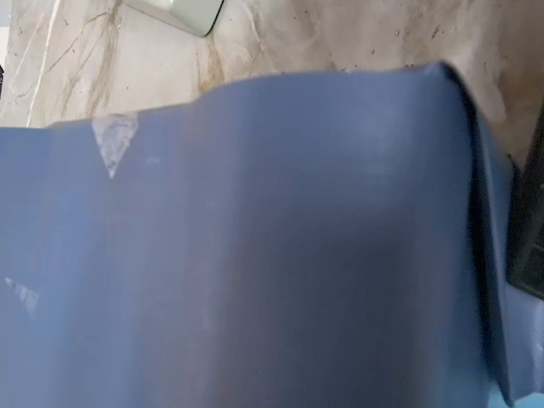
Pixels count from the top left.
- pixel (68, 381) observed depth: 12.6 cm.
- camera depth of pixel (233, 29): 21.1 cm.
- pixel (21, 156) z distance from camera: 15.6 cm.
